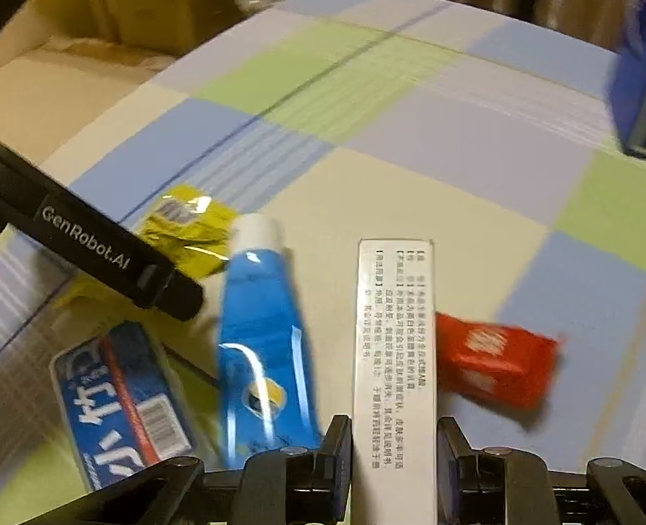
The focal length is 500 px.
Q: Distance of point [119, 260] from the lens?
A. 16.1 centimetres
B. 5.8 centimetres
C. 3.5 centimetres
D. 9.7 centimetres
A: A
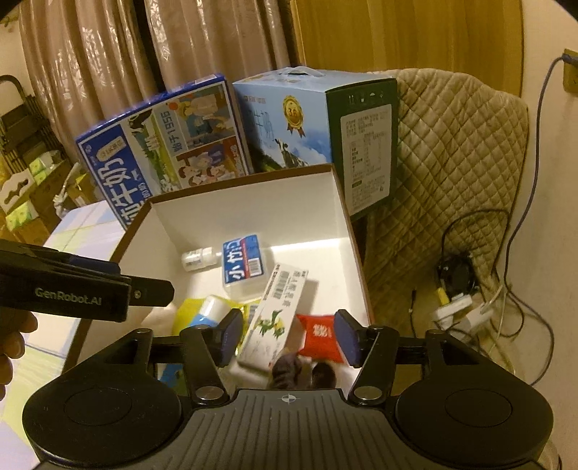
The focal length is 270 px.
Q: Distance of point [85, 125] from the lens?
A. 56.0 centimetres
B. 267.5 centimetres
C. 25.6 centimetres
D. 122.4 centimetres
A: D
